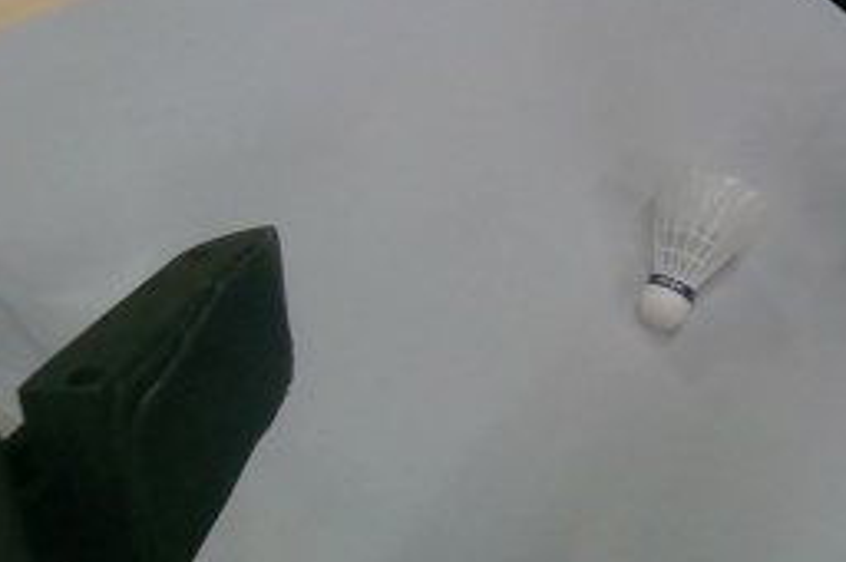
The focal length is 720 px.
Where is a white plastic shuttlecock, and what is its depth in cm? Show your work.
Location: (708, 209)
Edges: (642, 291), (736, 180)
Apparent size = √((736 - 642)² + (291 - 180)²) = 145 px
True size ≈ 7.3 cm
Depth = focal length × true size / apparent size = 720 × 7.3 / 145 = 36.2 cm
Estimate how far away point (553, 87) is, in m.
0.427
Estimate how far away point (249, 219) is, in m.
0.329
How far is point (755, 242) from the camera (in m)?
0.416
